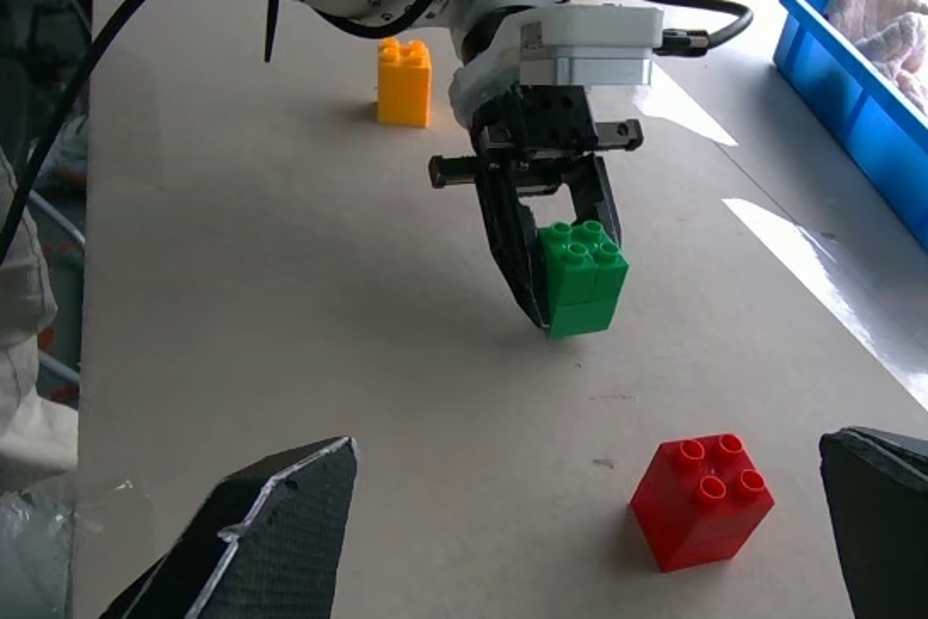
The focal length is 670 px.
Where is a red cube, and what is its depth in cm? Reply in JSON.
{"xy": [701, 500], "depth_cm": 20.8}
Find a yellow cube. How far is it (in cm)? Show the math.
Position in the image: (401, 62)
Opposite edges: (404, 45), (404, 124)
Apparent size = 124 − 45 = 79 px
Actual size ≈ 4.4 cm
Distance = focal length × actual size / apparent size = 670 × 4.4 / 79 = 37.3 cm
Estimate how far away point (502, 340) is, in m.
0.29
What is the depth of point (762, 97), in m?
0.53
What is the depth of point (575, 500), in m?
0.24
